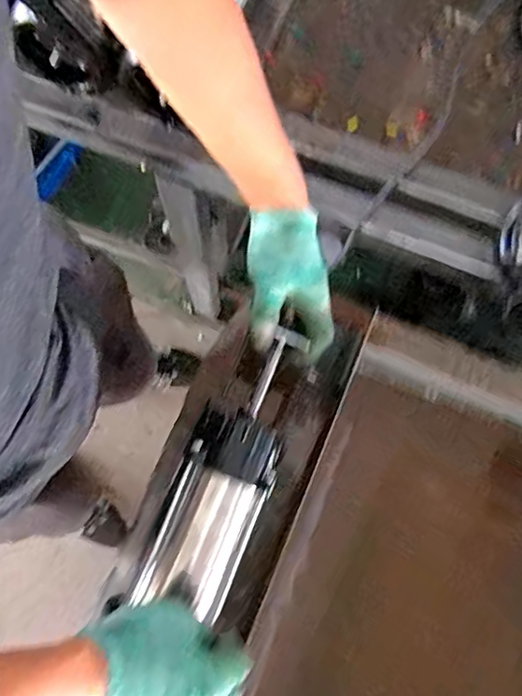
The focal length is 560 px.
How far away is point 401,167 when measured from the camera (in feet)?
2.188

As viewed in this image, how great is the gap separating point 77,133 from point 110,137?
44mm

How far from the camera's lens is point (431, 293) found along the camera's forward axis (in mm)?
651

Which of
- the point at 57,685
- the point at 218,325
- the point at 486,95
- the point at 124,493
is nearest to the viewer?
the point at 57,685

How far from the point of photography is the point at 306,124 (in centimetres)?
67.2

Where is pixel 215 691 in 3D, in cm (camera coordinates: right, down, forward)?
(-3.2, 24.0, 38.8)

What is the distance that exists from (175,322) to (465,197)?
86.9 cm

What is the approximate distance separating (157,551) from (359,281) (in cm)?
37.1

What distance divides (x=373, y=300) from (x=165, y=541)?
0.353m

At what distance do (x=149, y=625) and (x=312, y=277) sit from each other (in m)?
0.318

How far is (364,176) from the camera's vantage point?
2.180 feet

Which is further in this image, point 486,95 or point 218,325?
point 218,325

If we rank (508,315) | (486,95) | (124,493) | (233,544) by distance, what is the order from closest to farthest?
(233,544), (508,315), (486,95), (124,493)

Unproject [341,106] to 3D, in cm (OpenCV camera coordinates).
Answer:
(9.7, -29.3, 68.5)

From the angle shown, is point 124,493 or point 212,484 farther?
point 124,493

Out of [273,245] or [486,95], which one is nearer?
[273,245]

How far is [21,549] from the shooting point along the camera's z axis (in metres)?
1.331

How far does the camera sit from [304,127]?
67.0 cm

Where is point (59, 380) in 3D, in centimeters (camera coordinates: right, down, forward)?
(-16.3, 2.6, 44.5)

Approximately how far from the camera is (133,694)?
1.218ft

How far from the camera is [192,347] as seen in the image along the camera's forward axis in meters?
1.421

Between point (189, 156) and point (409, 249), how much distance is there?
11.05 inches

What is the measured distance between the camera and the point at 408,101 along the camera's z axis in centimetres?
69.2
